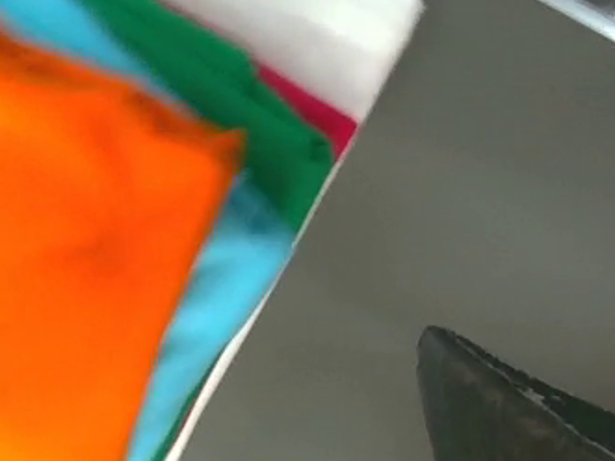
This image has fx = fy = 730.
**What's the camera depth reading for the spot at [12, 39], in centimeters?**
19.5 cm.

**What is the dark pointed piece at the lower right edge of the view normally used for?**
It looks like a finger of the gripper, which is used for grasping and holding things.

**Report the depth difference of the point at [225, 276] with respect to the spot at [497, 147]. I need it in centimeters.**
-3.1 cm.

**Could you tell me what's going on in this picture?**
A pile of brightly coloured fabric pieces, including orange, light blue, green, red and white, lies on the left over a plain grey surface. A dark, worn-looking tip that is probably part of the gripper pokes in at the lower right. The picture is a little blurry and nothing appears to be held.

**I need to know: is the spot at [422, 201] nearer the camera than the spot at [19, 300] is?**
Nope.

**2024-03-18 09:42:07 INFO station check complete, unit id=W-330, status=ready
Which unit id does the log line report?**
The unit id is W-330.

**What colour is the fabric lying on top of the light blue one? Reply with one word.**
Orange

